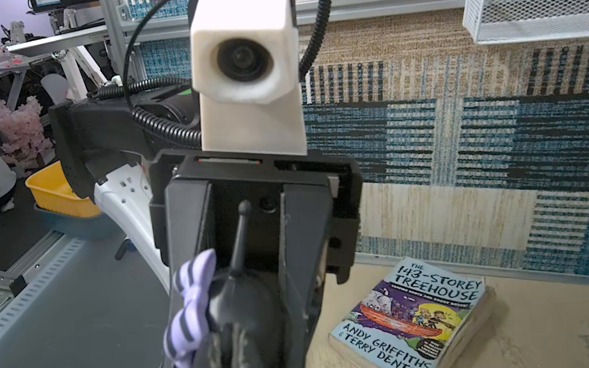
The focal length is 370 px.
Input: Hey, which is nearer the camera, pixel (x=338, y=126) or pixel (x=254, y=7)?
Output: Pixel (x=254, y=7)
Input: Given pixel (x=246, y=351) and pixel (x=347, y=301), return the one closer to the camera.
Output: Pixel (x=246, y=351)
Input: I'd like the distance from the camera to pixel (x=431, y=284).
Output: Approximately 60.1 centimetres
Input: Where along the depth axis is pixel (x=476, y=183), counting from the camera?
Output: Approximately 65.8 centimetres
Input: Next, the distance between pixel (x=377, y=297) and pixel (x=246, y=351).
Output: Approximately 53.1 centimetres
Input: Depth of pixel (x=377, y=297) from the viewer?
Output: Approximately 59.1 centimetres
